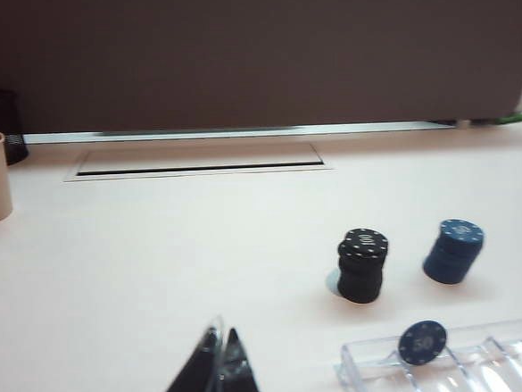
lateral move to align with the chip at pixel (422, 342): Right: 5 inches.
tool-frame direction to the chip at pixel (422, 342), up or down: Down.
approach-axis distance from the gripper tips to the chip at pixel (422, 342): 6 inches.
